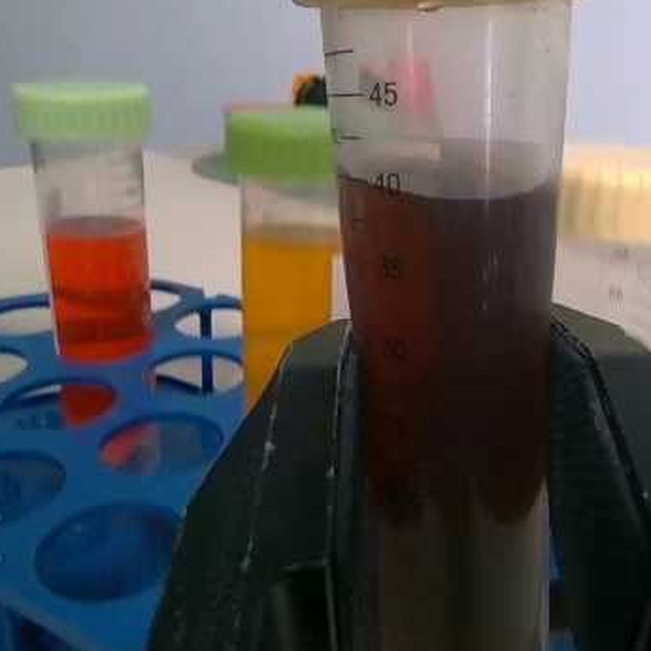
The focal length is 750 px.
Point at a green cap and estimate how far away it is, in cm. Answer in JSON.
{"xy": [70, 110], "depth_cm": 18.3}
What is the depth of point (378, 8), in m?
0.07
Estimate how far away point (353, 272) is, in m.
0.08
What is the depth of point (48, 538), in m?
0.14
